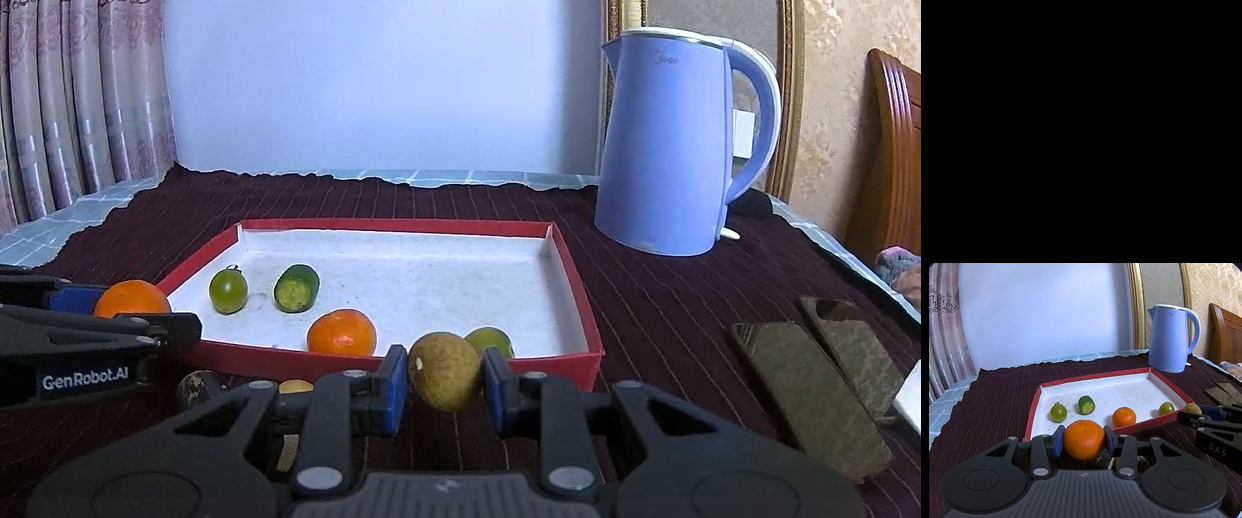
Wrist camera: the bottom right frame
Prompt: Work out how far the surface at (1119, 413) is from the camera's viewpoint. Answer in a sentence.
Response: Looking through the camera, the surface at (1119, 413) is about 25.1 centimetres away.

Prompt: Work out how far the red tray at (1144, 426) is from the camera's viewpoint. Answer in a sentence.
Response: Looking through the camera, the red tray at (1144, 426) is about 23.3 centimetres away.

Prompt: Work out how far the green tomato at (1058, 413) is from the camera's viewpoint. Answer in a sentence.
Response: Looking through the camera, the green tomato at (1058, 413) is about 27.6 centimetres away.

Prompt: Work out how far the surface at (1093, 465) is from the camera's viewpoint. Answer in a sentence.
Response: Looking through the camera, the surface at (1093, 465) is about 17.8 centimetres away.

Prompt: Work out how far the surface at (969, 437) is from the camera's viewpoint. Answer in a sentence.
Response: Looking through the camera, the surface at (969, 437) is about 25.5 centimetres away.

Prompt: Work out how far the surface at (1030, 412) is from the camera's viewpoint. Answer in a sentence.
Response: Looking through the camera, the surface at (1030, 412) is about 27.4 centimetres away.

